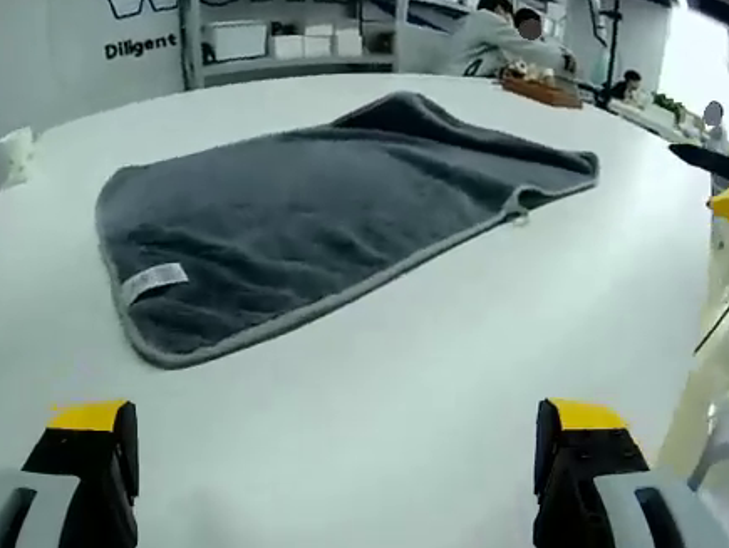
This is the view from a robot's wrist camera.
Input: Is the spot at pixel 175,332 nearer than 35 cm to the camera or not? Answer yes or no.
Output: Yes
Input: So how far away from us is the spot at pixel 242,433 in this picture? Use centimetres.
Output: About 16.2 cm from the camera.
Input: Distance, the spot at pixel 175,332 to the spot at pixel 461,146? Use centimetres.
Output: 47.3 cm or so.
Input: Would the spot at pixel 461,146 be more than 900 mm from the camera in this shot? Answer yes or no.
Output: No
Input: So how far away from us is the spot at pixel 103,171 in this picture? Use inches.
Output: Looks like 15.5 in.
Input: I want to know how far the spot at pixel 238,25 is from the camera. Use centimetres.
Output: It's 177.6 cm away.
